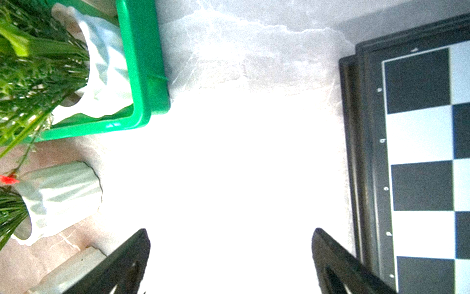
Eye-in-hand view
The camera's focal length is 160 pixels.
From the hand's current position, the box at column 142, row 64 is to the left.
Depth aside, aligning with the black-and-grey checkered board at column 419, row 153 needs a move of 137 millimetres right and 29 millimetres up.
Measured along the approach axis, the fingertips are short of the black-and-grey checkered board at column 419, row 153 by 42 millimetres.
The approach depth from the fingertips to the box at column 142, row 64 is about 108 millimetres.
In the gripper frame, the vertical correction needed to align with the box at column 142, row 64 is 81 millimetres up.
